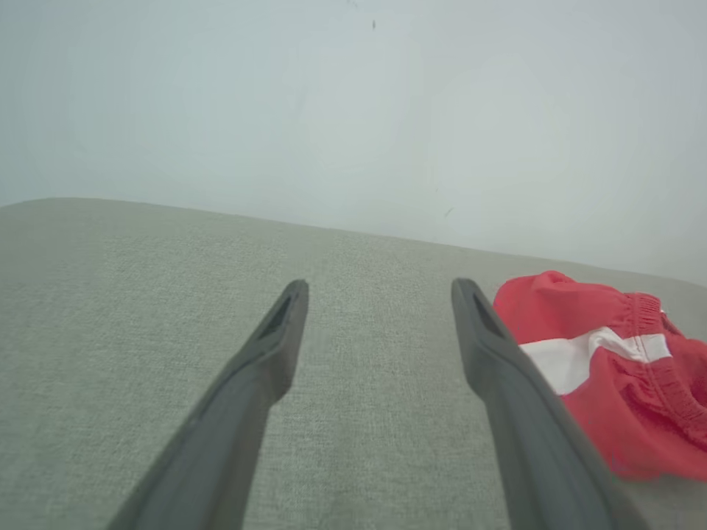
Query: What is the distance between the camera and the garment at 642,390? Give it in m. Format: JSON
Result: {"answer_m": 0.198}
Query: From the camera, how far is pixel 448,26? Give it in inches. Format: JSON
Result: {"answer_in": 19.6}
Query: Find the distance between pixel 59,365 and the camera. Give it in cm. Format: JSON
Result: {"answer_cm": 21.4}
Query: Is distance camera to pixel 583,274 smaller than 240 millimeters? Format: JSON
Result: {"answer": false}
